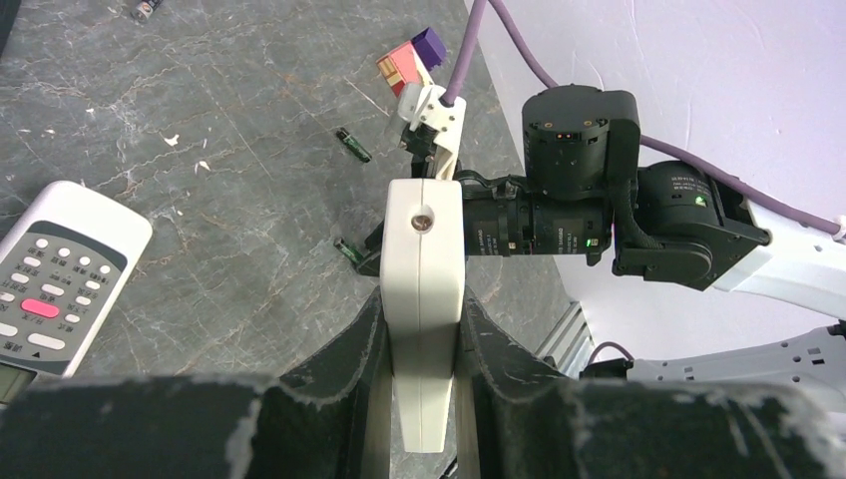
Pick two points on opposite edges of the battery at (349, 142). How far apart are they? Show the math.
True size ≈ 4.3 cm
Opposite edges: (337, 129), (368, 161)
Size in the image = sqrt((368 - 337)^2 + (161 - 129)^2) = 45 px
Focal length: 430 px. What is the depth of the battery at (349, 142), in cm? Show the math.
Distance = focal length * true size / size in the image = 430 * 4.3 / 45 = 41.1 cm
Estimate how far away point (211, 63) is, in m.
0.333
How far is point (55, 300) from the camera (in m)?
0.212
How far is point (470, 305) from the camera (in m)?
0.119
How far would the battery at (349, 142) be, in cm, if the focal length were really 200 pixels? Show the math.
Distance = focal length * true size / size in the image = 200 * 4.3 / 45 = 19.1 cm
